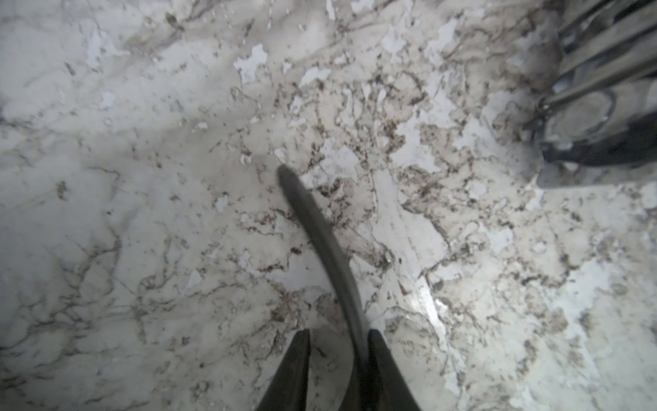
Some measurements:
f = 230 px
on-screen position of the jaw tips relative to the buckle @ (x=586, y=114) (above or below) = below
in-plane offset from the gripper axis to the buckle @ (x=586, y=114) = right: 8 centimeters / up: 8 centimeters
